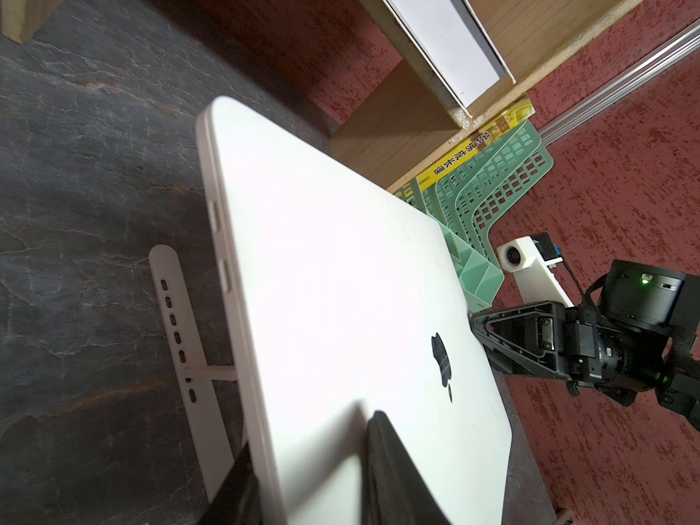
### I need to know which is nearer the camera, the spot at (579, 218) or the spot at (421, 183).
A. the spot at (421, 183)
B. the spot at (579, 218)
A. the spot at (421, 183)

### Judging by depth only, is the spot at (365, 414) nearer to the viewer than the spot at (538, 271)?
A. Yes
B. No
A. Yes

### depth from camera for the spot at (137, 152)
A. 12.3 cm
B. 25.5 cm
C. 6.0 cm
B. 25.5 cm

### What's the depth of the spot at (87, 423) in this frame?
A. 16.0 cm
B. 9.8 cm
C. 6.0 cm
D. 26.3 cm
A. 16.0 cm

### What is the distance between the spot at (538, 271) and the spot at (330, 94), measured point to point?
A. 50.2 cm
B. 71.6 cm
A. 50.2 cm

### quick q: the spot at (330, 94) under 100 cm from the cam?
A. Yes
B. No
A. Yes

